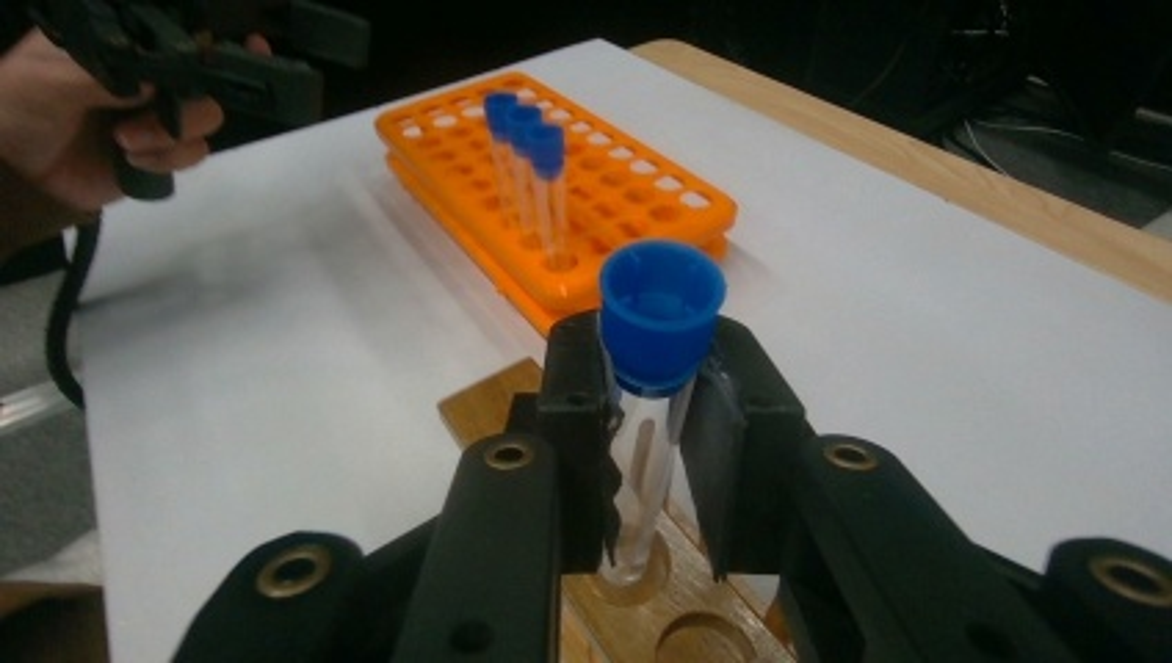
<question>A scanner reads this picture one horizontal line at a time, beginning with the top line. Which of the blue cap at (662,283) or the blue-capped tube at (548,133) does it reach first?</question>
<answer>the blue-capped tube</answer>
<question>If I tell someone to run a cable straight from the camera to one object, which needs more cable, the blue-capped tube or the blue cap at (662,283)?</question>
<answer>the blue-capped tube</answer>
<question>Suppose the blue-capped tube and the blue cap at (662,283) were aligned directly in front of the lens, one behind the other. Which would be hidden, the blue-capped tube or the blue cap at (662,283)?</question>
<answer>the blue-capped tube</answer>
